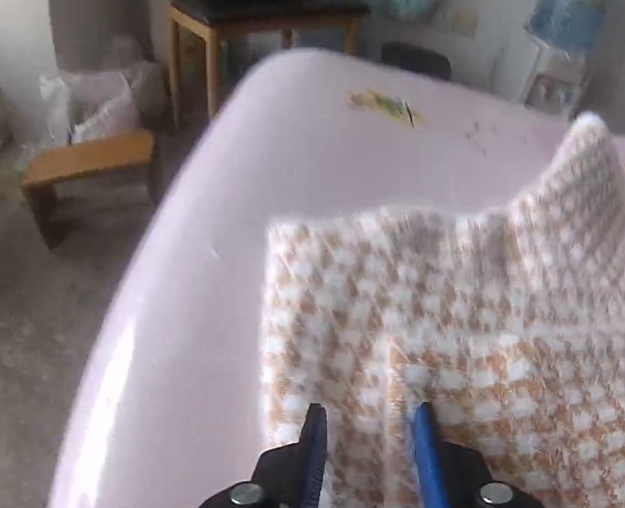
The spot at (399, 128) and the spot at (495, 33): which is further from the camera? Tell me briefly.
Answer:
Looks like the spot at (495, 33).
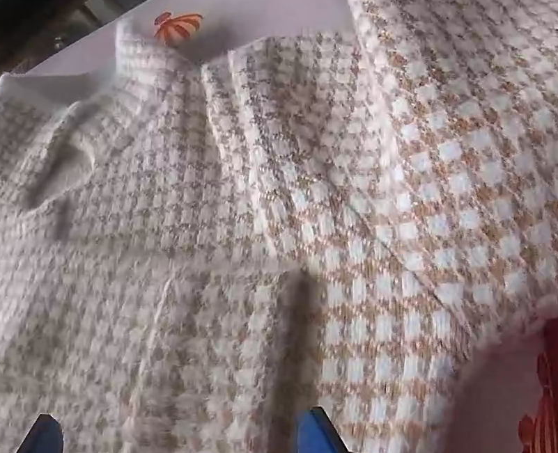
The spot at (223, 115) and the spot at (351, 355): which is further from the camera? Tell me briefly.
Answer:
Looks like the spot at (223, 115).
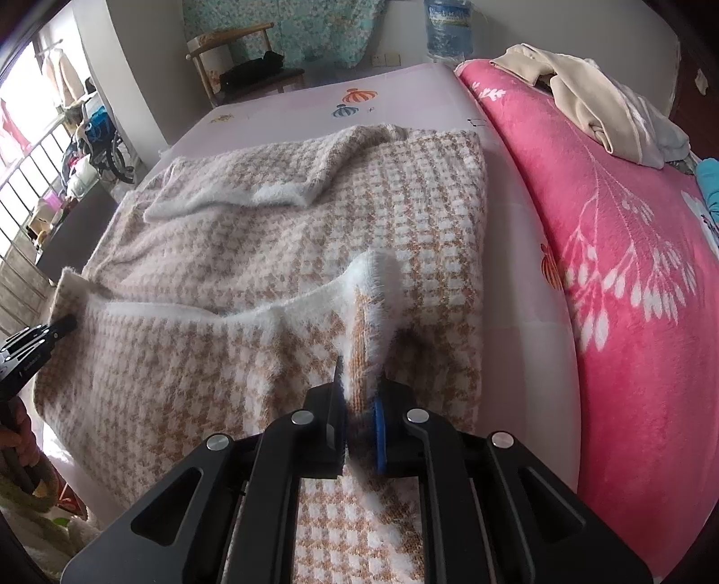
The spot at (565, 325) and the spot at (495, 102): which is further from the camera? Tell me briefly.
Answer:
Looks like the spot at (495, 102).
